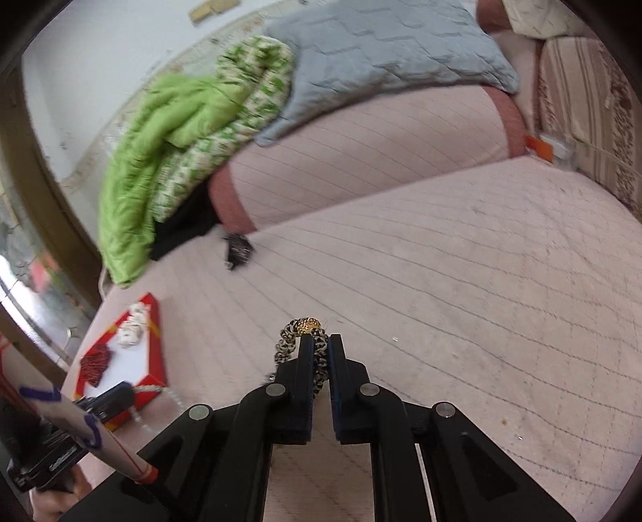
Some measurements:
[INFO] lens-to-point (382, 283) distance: 273 mm
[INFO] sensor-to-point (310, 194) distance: 494 mm
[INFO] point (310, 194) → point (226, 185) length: 197 mm
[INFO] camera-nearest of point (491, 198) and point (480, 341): Point (480, 341)
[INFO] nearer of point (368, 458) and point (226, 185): Point (368, 458)
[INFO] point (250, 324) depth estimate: 300 mm
